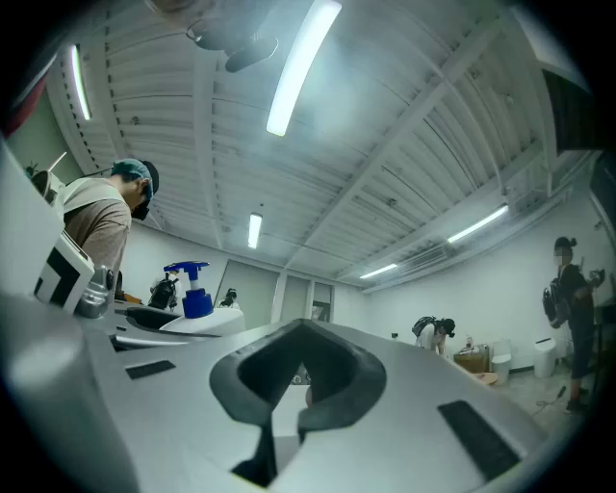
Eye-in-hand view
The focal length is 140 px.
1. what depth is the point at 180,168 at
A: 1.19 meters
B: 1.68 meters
B
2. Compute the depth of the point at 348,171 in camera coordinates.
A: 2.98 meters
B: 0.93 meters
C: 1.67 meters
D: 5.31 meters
C
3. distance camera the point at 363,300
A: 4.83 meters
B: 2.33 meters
A
